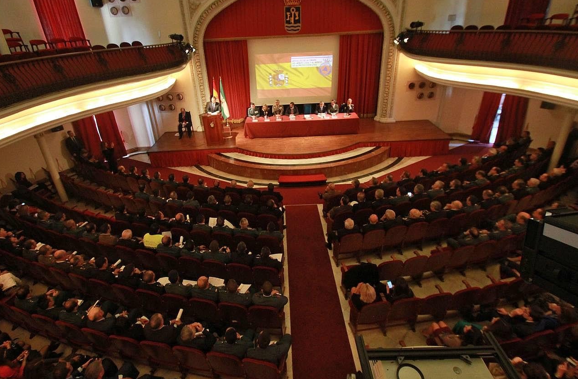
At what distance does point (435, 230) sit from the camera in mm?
5594

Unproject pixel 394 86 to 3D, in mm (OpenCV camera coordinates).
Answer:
(3938, -3818, 11609)

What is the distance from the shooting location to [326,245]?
20.0ft

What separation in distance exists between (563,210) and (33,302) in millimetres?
5751

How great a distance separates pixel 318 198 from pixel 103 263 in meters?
4.83

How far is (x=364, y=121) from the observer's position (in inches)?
491

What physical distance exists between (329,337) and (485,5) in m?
11.5

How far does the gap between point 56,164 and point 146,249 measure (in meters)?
6.80

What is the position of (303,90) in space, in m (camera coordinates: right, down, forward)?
(0.58, -3.91, 12.42)

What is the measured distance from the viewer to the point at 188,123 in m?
11.5

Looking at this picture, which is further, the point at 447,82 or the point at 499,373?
the point at 447,82

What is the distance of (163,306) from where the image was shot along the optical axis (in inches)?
172

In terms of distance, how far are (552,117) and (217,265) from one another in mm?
10291

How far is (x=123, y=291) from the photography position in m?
4.45

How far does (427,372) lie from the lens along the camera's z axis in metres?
1.65

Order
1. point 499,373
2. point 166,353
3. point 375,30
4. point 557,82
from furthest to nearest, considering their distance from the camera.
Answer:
point 375,30, point 557,82, point 166,353, point 499,373

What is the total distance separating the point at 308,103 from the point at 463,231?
8.36 m

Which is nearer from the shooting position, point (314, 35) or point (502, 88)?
point (502, 88)

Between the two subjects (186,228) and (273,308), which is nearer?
(273,308)

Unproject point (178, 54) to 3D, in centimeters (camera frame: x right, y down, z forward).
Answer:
(-353, -431, 1014)

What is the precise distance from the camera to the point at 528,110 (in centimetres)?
966

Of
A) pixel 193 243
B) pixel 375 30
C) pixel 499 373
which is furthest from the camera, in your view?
pixel 375 30

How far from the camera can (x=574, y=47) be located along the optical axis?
5.82 metres
